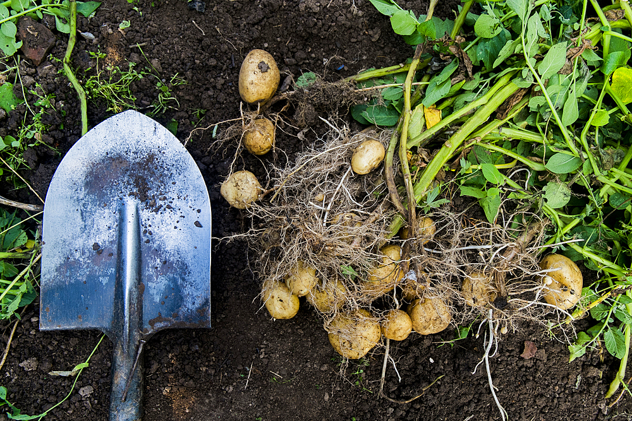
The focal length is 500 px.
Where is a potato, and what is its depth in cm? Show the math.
Pixel: (562, 281)
Edge pixels: (555, 254), (569, 308)
Size in the image = √((569 − 555)² + (308 − 254)²) = 56 px
True size ≈ 6.7 cm
Depth = focal length × true size / size in the image = 500 × 6.7 / 56 = 59.8 cm
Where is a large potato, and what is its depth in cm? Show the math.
Pixel: (258, 77)
Edge pixels: (253, 103), (262, 50)
Size in the image = √((262 − 253)² + (103 − 50)²) = 54 px
True size ≈ 6.5 cm
Depth = focal length × true size / size in the image = 500 × 6.5 / 54 = 60.2 cm
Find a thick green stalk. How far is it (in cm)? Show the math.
Pixel: (462, 137)
Edge pixels: (415, 197), (511, 82)
Size in the image = √((511 − 415)² + (197 − 82)²) = 150 px
True size ≈ 17.5 cm
Depth = focal length × true size / size in the image = 500 × 17.5 / 150 = 58.3 cm
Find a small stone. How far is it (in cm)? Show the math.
Pixel: (35, 40)
Edge pixels: (24, 16), (43, 60)
Size in the image = √((43 − 24)² + (60 − 16)²) = 48 px
True size ≈ 6.0 cm
Depth = focal length × true size / size in the image = 500 × 6.0 / 48 = 62.5 cm
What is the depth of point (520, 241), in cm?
60.7
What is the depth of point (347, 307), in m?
0.60
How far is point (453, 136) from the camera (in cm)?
58.4
